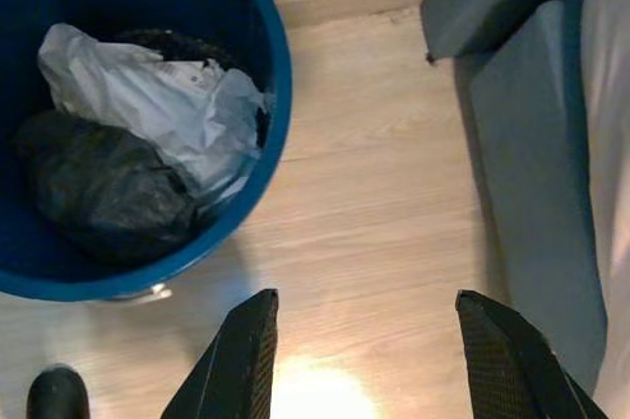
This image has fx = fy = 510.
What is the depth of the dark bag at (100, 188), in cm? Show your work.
Actual size ~ 12.3 cm
Edge pixels: (61, 232), (145, 140)
Apparent size = sqrt((145 - 61)**2 + (232 - 140)**2) = 125 px
Depth = focal length * actual size / apparent size = 510 * 12.3 / 125 = 50.2 cm
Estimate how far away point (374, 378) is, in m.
0.64
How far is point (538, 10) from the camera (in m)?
0.44
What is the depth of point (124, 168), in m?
0.47
